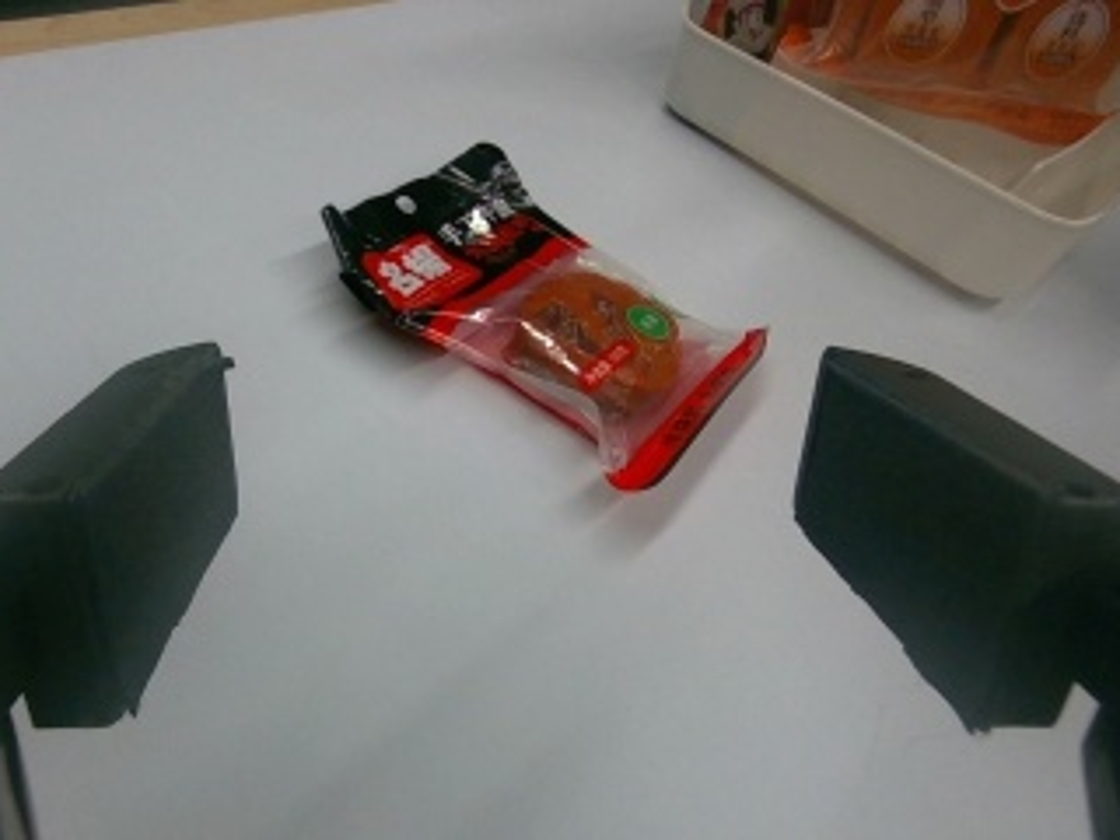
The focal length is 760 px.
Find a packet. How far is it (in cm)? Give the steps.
Position in the image: (463, 264)
Opposite edges: (393, 192), (705, 419)
Size in the image = sqrt((705 - 393)**2 + (419 - 192)**2) = 386 px
Actual size ~ 14.8 cm
Depth = focal length * actual size / size in the image = 760 * 14.8 / 386 = 29.1 cm
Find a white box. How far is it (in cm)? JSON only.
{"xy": [974, 201], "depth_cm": 33.6}
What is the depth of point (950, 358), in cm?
33.4
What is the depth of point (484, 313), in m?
0.27
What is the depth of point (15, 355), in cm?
23.3
